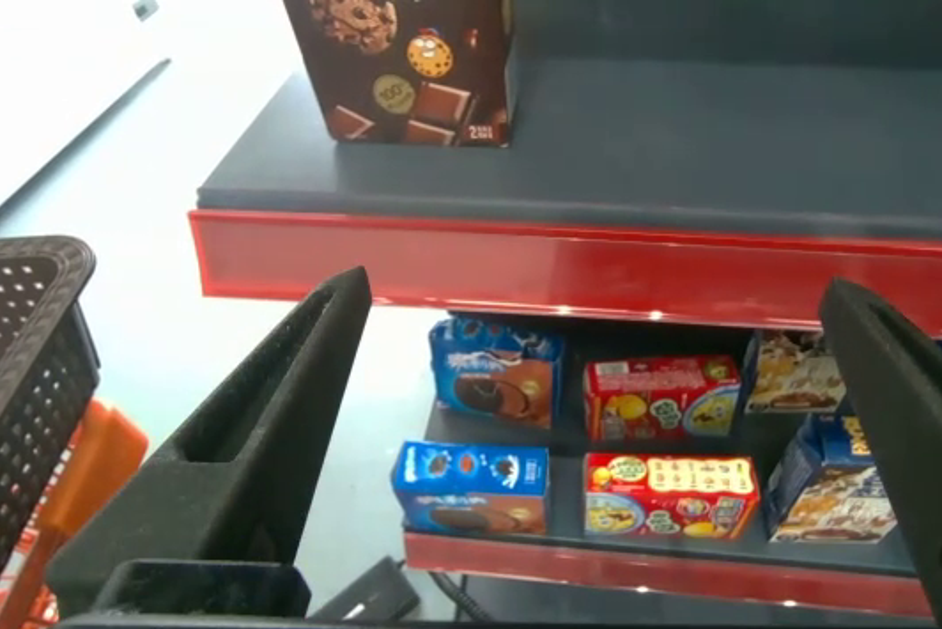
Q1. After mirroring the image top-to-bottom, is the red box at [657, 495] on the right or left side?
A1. Right

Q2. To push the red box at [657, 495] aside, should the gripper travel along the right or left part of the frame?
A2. Right

